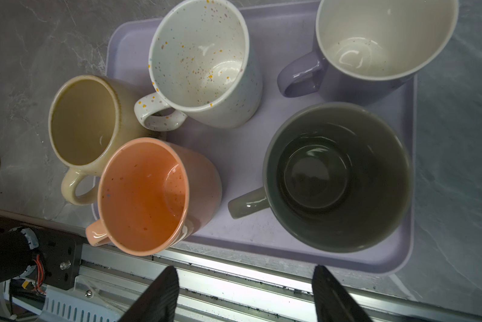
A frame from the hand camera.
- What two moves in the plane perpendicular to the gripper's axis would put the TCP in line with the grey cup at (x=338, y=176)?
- 0.100 m right and 0.023 m down
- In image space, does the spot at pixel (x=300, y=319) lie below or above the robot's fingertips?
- below
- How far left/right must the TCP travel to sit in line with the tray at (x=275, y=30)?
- 0.041 m right
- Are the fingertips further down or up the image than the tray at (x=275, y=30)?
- down
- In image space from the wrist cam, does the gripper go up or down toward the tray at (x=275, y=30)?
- up
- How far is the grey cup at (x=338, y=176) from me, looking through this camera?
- approx. 0.213 m
